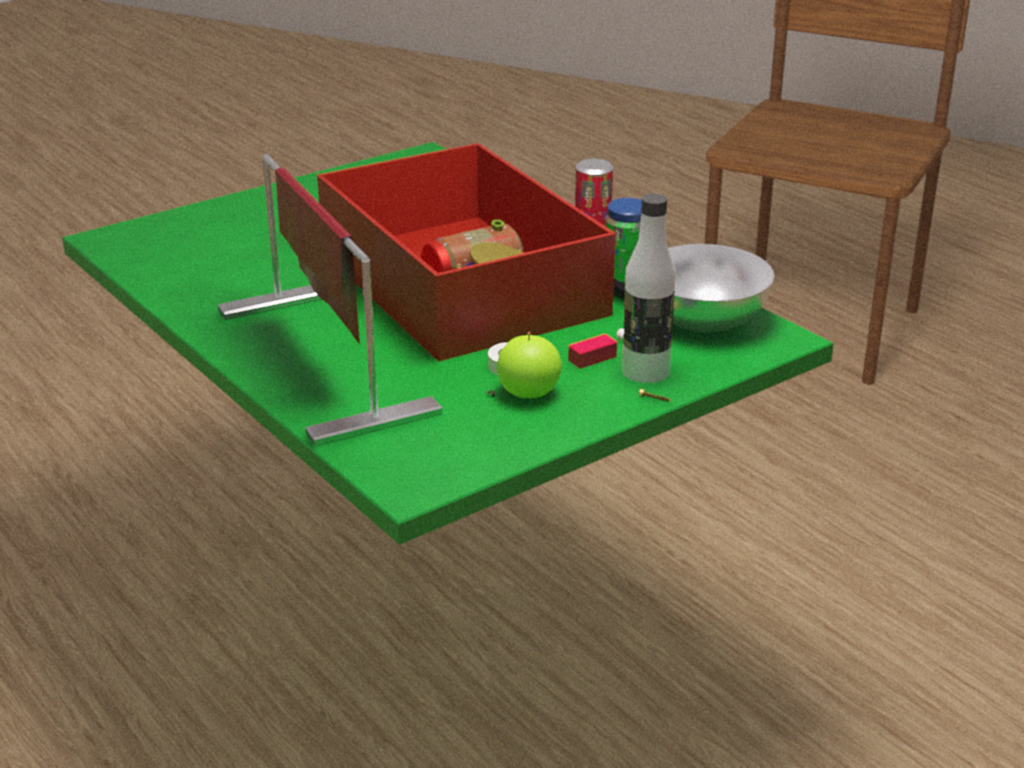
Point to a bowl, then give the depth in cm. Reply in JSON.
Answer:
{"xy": [717, 282], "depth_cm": 197.7}

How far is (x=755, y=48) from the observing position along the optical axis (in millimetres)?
4646

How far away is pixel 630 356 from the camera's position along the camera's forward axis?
178.3cm

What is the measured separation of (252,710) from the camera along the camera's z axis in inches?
89.27

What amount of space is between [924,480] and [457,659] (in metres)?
1.03

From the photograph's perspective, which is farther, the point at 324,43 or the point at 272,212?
the point at 324,43

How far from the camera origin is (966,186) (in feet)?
13.53

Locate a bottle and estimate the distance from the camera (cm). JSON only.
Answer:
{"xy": [649, 298], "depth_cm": 173.3}

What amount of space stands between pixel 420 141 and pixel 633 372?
2.79 metres

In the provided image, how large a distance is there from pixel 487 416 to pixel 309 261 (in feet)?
0.95

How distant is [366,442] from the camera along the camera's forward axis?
1.67 m

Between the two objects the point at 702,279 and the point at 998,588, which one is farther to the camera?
the point at 998,588

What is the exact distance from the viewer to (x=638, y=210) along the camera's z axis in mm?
1987

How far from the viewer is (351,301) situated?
1.71 meters

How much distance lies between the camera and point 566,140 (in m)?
4.45

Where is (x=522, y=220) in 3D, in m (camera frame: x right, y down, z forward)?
(0.015, -0.236, 2.099)

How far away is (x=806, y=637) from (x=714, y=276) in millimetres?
748

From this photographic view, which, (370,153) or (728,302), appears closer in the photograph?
(728,302)

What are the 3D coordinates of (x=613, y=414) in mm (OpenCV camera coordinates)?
(120, 36, 1725)
